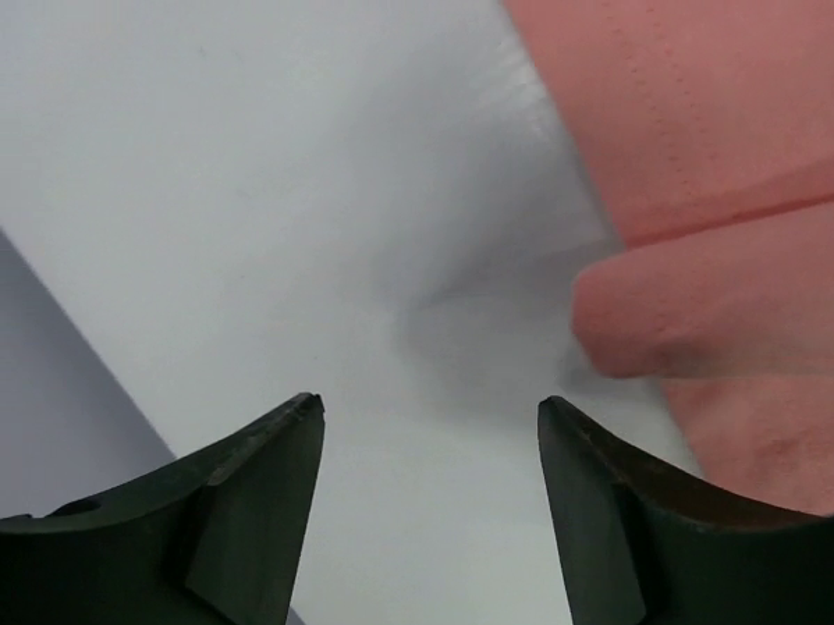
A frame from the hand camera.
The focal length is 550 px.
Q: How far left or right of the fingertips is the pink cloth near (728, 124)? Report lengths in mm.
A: Right: 60 millimeters.
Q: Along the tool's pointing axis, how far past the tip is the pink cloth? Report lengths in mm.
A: 17 millimeters.
